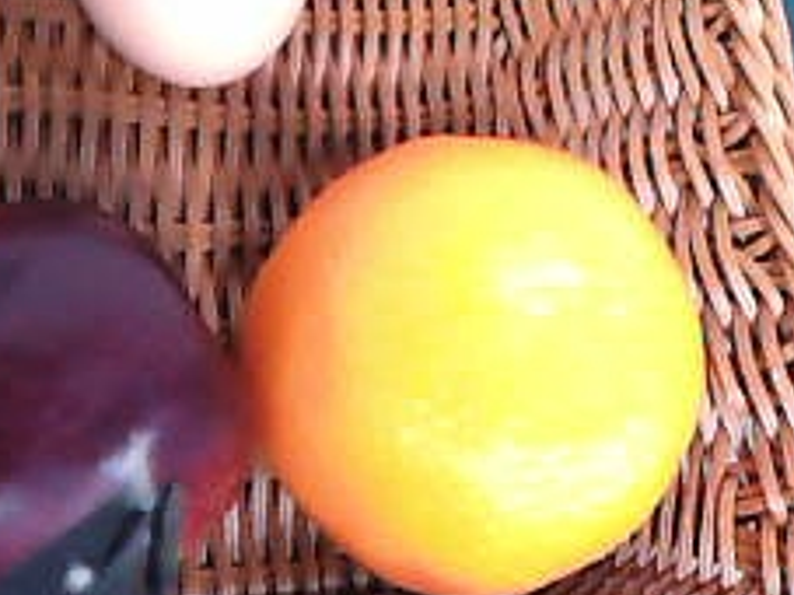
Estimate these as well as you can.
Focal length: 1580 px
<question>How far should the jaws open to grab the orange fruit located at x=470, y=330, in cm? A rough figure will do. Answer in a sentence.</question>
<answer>Edge to edge, the orange fruit located at x=470, y=330 spans 7 centimeters.</answer>
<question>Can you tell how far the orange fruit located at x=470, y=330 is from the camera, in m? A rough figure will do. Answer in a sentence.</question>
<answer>The orange fruit located at x=470, y=330 has a depth from the camera of 0.24 meters.</answer>
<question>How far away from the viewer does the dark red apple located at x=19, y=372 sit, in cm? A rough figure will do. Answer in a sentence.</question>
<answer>Seen from the camera, the dark red apple located at x=19, y=372 lies at a depth of 21 centimeters.</answer>
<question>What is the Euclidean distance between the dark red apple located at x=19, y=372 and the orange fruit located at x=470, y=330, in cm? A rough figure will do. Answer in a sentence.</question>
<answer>A straight line from the dark red apple located at x=19, y=372 to the orange fruit located at x=470, y=330 would be 7 centimeters long.</answer>
